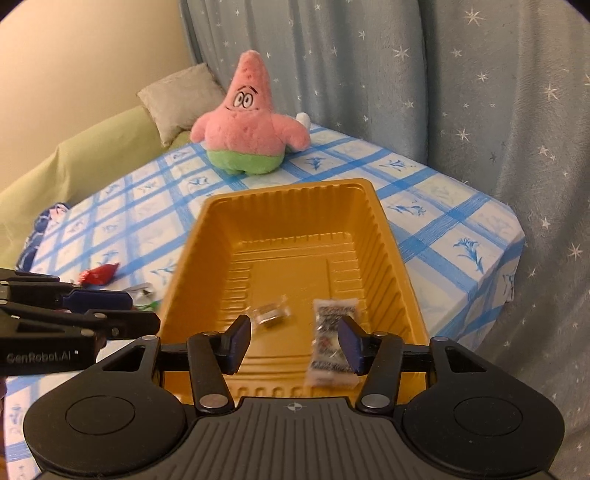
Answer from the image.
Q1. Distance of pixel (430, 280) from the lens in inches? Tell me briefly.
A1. From the lens, pixel (430, 280) is about 11.2 inches away.

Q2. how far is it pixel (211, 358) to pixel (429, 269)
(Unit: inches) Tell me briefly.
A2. The distance separating pixel (211, 358) and pixel (429, 269) is roughly 11.1 inches.

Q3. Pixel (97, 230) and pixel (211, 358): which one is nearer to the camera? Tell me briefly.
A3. Of pixel (97, 230) and pixel (211, 358), the camera is closer to pixel (211, 358).

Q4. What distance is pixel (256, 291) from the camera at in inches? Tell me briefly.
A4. The distance between the lens and pixel (256, 291) is 12.0 inches.

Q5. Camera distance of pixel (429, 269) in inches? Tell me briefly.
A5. The camera is separated from pixel (429, 269) by 11.6 inches.

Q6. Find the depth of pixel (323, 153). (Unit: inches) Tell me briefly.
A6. The distance from the camera to pixel (323, 153) is 22.3 inches.

